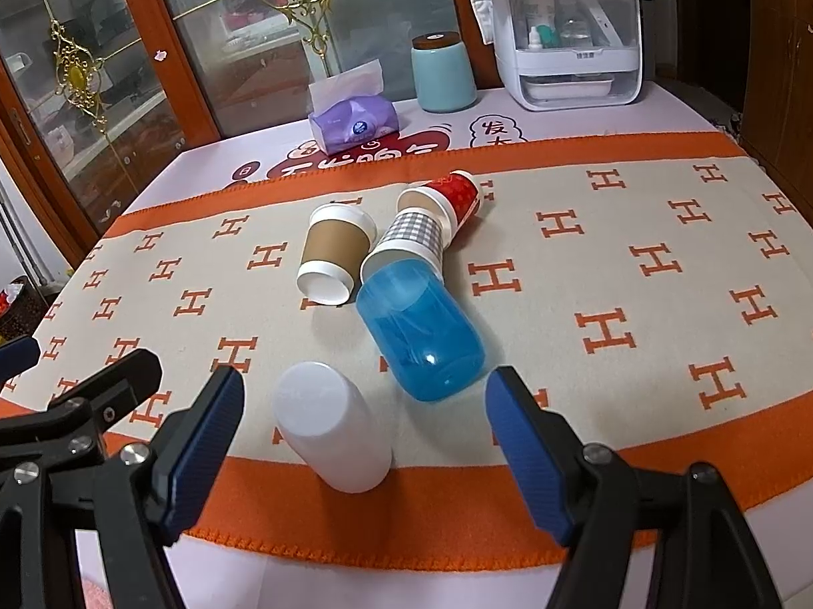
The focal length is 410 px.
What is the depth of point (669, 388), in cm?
24.1
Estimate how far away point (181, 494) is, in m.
0.071
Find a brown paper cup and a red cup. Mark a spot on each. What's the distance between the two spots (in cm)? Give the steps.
Brown paper cup: at (342, 233), depth: about 39.7 cm
Red cup: at (454, 197), depth: about 40.0 cm
Difference in the image plane: about 11.7 cm
Depth difference = 40.0 - 39.7 = 0.3 cm
Distance = sqrt(difference in the image plane^2 + depth difference^2) = sqrt(11.7^2 + 0.3^2) = 11.7 cm
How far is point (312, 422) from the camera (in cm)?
21.4
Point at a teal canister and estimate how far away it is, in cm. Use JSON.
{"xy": [442, 73], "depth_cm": 64.6}
